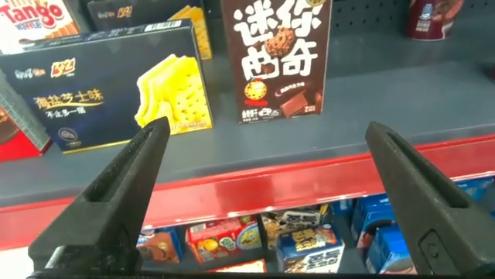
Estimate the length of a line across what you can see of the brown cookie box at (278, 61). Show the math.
Actual size ≈ 9.1 cm
Edge pixels: (230, 61), (326, 61)
Size in the image = 326 - 230 = 96 px
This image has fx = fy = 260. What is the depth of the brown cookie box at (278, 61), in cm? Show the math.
Distance from the camera = focal length × actual size / size in the image = 260 × 9.1 / 96 = 24.6 cm
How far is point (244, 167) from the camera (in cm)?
23.6
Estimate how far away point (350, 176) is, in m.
0.237
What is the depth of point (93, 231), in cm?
6.9
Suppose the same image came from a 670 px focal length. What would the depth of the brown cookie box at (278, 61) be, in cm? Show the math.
Distance from the camera = focal length × actual size / size in the image = 670 × 9.1 / 96 = 63.5 cm
